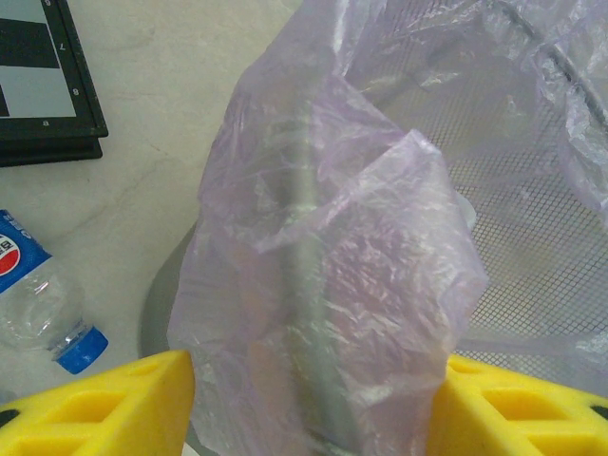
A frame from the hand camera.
Prompt: Range to the spot at (248,127)?
(1) 8.9 cm
(2) 16.2 cm
(3) 4.9 cm
Response: (1) 8.9 cm

Prompt: Range to the spot at (257,230)?
(1) 12.2 cm
(2) 4.8 cm
(3) 3.0 cm
(4) 7.7 cm
Response: (4) 7.7 cm

Prompt: Range to the spot at (253,132)?
(1) 8.7 cm
(2) 17.7 cm
Response: (1) 8.7 cm

Prompt: Range to the spot at (109,177)?
(1) 18.7 cm
(2) 32.1 cm
(3) 55.3 cm
(4) 10.8 cm
Response: (2) 32.1 cm

